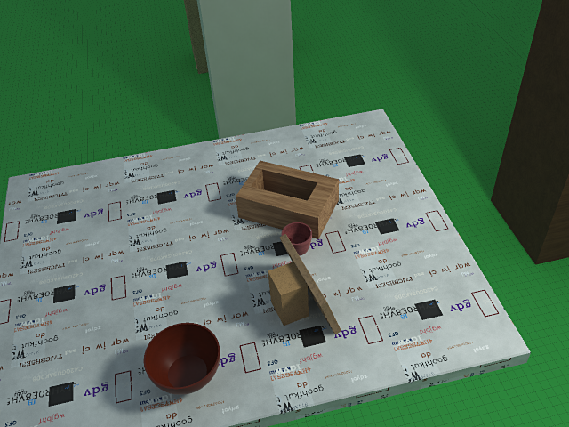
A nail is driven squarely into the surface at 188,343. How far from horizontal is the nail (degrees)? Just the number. 35
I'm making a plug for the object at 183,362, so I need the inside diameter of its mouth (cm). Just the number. 9.4
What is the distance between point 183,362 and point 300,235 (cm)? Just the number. 28.1
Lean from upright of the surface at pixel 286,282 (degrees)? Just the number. 90
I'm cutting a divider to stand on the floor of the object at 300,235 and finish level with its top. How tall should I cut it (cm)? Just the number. 3.0
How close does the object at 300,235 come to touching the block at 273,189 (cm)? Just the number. 0.5
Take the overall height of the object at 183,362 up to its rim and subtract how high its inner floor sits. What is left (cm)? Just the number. 4.4
